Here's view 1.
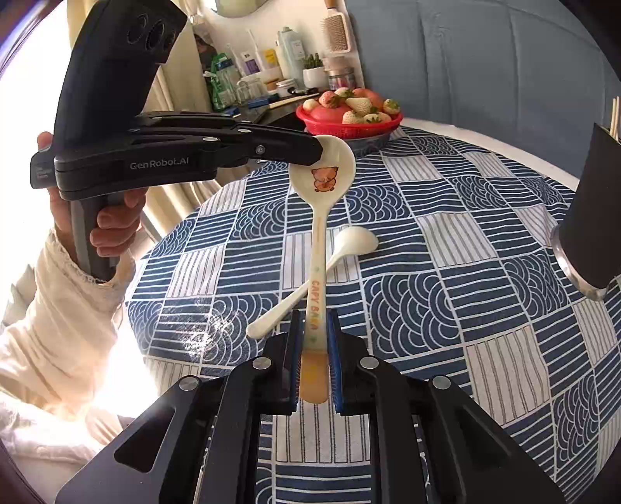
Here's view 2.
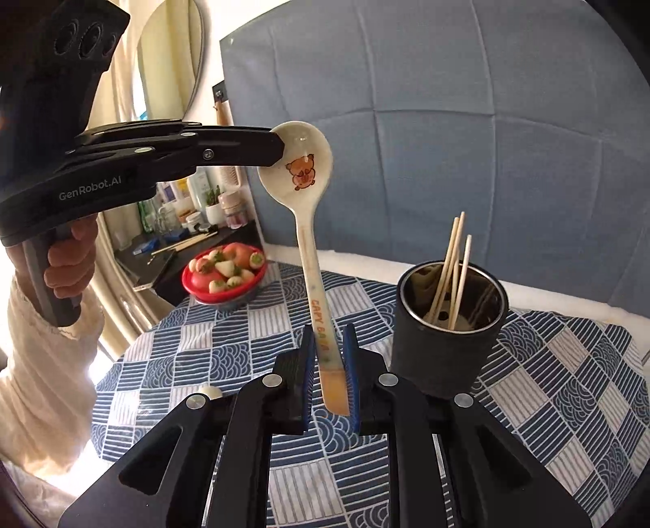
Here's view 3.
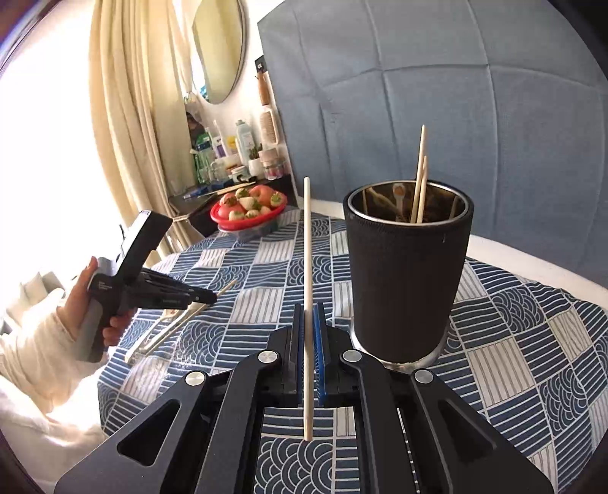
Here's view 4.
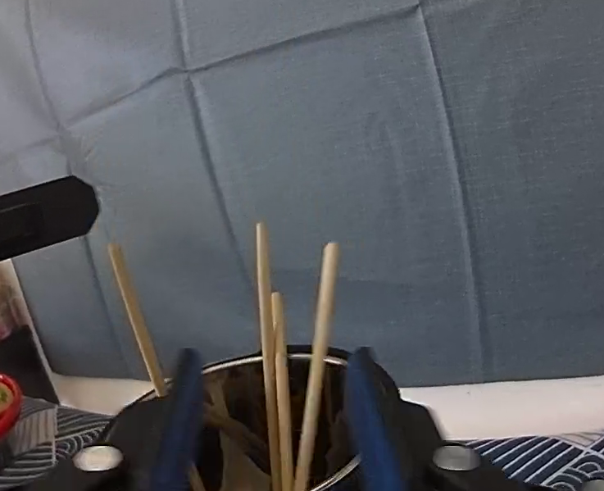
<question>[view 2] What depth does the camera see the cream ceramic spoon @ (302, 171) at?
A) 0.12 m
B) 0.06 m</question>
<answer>A</answer>
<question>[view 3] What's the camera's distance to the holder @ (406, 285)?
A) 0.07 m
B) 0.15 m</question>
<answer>B</answer>
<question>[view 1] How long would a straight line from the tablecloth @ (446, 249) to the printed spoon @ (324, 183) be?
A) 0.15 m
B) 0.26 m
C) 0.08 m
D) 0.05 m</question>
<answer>A</answer>
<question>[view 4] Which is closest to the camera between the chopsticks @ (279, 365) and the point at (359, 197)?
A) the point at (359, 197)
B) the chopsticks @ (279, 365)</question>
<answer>B</answer>
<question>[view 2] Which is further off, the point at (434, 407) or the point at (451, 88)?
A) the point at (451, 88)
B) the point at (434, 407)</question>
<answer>A</answer>
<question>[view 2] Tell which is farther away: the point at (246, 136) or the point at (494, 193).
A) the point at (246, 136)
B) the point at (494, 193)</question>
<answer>B</answer>
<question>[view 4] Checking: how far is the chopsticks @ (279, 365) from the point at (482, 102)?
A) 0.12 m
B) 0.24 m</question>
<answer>B</answer>
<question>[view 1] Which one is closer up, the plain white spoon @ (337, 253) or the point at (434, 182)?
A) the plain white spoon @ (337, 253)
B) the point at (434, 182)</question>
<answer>A</answer>
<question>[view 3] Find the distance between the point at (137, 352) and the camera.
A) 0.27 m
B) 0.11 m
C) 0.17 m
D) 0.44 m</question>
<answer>A</answer>
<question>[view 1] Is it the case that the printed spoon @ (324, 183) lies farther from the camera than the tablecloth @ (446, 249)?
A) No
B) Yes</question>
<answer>A</answer>
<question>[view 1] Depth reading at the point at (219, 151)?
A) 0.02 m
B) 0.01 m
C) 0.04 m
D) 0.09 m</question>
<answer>D</answer>
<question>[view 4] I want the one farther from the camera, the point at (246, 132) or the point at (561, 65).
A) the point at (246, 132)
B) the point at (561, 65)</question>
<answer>A</answer>
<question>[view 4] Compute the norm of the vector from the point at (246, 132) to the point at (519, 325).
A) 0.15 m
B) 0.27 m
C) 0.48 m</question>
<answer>B</answer>
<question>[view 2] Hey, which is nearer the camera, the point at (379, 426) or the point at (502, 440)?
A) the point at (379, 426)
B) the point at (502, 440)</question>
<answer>B</answer>
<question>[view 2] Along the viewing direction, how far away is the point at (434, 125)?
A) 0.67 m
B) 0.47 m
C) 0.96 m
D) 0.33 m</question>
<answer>D</answer>
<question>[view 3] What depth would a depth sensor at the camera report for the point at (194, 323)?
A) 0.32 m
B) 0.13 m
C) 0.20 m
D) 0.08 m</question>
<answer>A</answer>
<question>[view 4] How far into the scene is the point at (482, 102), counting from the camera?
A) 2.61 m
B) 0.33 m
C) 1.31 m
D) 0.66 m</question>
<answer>B</answer>
